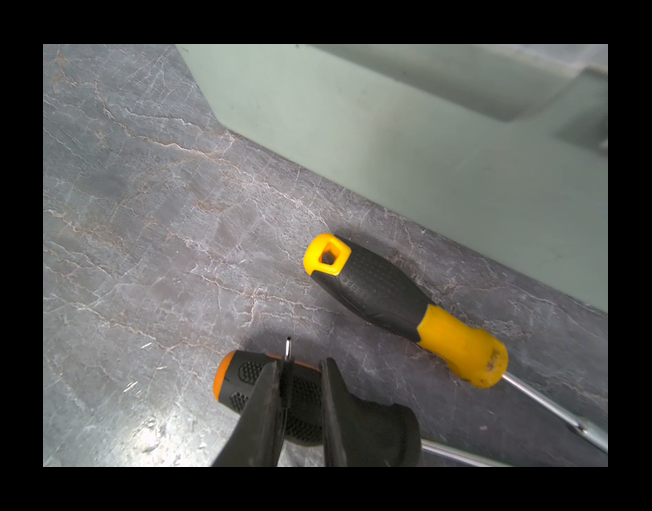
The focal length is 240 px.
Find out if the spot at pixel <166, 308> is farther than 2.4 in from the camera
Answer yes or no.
yes
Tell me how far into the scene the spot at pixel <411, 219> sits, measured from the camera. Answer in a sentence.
From the look of it, the spot at pixel <411, 219> is 6.1 in from the camera.
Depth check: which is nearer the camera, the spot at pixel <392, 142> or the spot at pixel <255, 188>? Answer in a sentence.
Out of the spot at pixel <392, 142> and the spot at pixel <255, 188>, closest to the camera is the spot at pixel <392, 142>.
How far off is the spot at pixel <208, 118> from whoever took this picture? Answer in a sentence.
In this image, the depth of the spot at pixel <208, 118> is roughly 7.0 in.
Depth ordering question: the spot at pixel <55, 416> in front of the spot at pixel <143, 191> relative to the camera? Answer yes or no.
yes
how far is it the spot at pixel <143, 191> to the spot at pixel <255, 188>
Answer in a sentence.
The real-world distance between the spot at pixel <143, 191> and the spot at pixel <255, 188> is approximately 3.2 in.
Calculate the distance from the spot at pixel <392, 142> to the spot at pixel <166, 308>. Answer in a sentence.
The direct distance between the spot at pixel <392, 142> and the spot at pixel <166, 308> works out to 5.9 in.
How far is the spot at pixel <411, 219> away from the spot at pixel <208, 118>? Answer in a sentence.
The direct distance between the spot at pixel <411, 219> and the spot at pixel <208, 118> works out to 6.6 in.
